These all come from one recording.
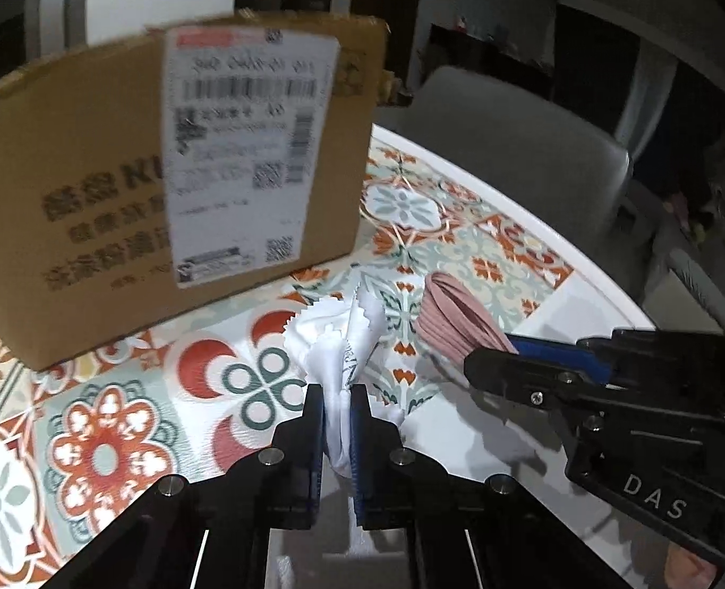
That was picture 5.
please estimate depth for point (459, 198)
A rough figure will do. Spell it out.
thirty-two centimetres
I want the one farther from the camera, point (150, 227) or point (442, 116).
point (442, 116)
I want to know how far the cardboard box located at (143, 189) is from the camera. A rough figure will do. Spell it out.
eleven centimetres
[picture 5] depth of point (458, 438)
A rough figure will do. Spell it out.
fourteen centimetres
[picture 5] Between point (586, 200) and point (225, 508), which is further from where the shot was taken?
point (586, 200)
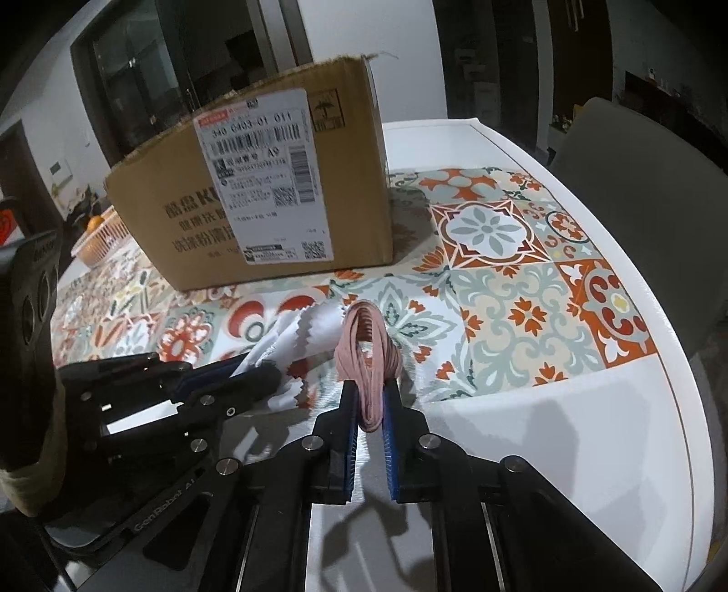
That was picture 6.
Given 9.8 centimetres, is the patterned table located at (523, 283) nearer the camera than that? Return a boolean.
false
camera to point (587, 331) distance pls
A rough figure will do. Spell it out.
fifteen centimetres
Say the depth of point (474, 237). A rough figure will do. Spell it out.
twenty-two centimetres
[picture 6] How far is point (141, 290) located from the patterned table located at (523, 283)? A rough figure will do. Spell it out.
forty-three centimetres
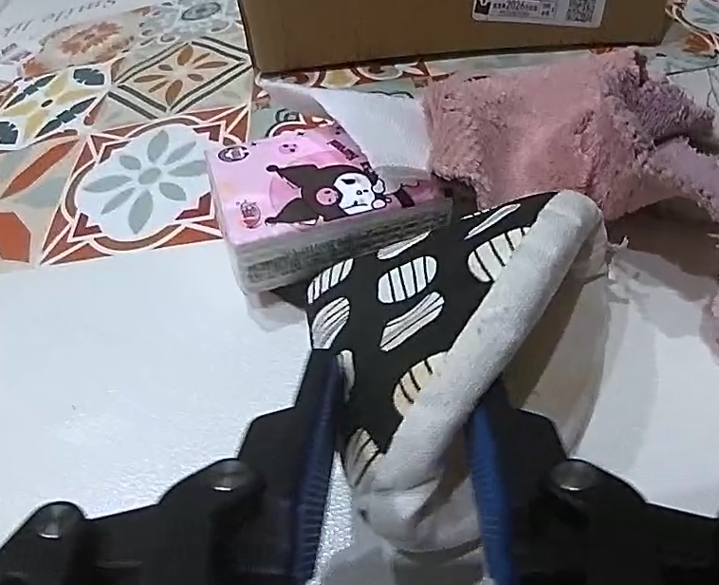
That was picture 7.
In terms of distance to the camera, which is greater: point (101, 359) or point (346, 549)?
point (101, 359)
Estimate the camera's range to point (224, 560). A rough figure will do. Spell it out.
seven centimetres
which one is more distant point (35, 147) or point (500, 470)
point (35, 147)
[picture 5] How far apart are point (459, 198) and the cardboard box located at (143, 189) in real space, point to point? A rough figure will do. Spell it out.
twenty-nine centimetres
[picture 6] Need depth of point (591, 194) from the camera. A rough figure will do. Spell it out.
twenty-seven centimetres
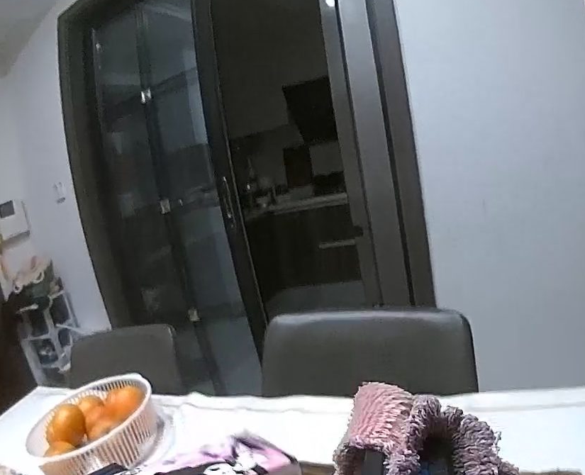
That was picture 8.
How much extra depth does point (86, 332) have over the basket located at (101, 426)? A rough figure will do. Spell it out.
one hundred forty-six centimetres
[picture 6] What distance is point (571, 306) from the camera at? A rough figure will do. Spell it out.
sixteen centimetres
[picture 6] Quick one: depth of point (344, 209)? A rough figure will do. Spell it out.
seventeen centimetres
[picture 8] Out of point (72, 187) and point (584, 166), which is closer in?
point (584, 166)
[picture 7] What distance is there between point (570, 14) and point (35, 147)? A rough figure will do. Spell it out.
thirty centimetres
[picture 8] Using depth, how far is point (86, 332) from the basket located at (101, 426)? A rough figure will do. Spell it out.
one hundred sixty-six centimetres
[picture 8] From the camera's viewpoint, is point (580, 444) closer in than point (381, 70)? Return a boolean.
true
